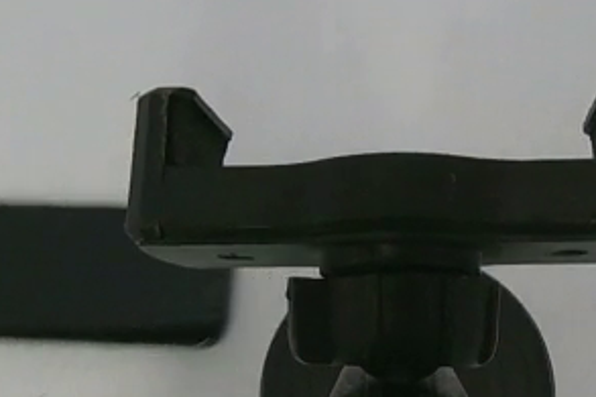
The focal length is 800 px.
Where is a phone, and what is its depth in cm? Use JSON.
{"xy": [31, 269], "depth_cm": 39.1}
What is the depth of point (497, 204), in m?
0.112
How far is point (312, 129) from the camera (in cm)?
41.9
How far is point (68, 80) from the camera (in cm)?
42.6
